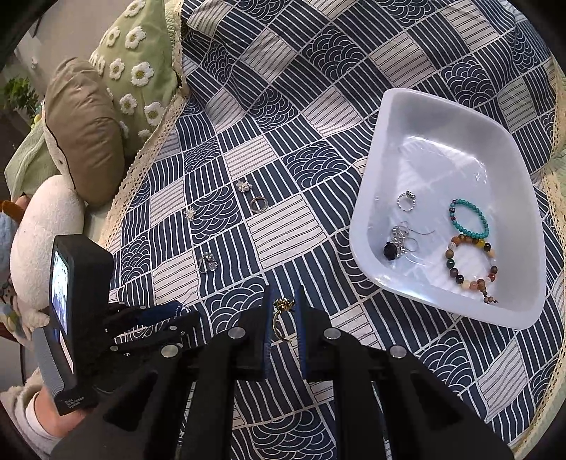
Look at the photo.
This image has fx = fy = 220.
Can you tell how far the white tray at 367,227 is from the camera? (in cm) Just the number. Answer: 14.9
Can you tell how far the surface at 422,201 is from the camera? (in cm) Just the number. Answer: 21.7
Can you tell how far the surface at 189,325 is from the camera? (in cm) Just the number. Answer: 19.3
